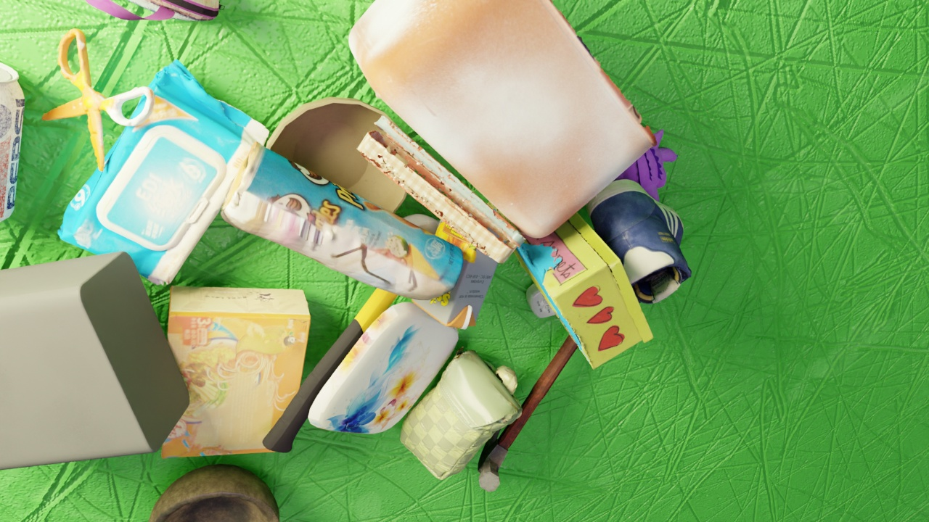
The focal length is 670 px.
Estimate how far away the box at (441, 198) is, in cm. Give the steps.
Edge pixels: (368, 131), (510, 254)
True size across the view ≈ 18.1 cm
Size in pixels = sqrt((510 - 368)^2 + (254 - 131)^2) = 188 px
Depth = focal length * true size / size in pixels = 670 * 18.1 / 188 = 64.5 cm
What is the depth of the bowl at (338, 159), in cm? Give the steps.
Edge pixels: (275, 129), (406, 196)
True size across the view ≈ 15.3 cm
Size in pixels = sqrt((406 - 275)^2 + (196 - 129)^2) = 147 px
Depth = focal length * true size / size in pixels = 670 * 15.3 / 147 = 69.7 cm
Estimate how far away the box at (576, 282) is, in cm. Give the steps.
Edge pixels: (552, 233), (625, 350)
True size across the view ≈ 15.4 cm
Size in pixels = sqrt((625 - 552)^2 + (350 - 233)^2) = 138 px
Depth = focal length * true size / size in pixels = 670 * 15.4 / 138 = 74.8 cm
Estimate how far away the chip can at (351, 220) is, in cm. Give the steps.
Edge pixels: (237, 177), (455, 286)
True size across the view ≈ 23.6 cm
Size in pixels = sqrt((455 - 237)^2 + (286 - 177)^2) = 244 px
Depth = focal length * true size / size in pixels = 670 * 23.6 / 244 = 64.8 cm
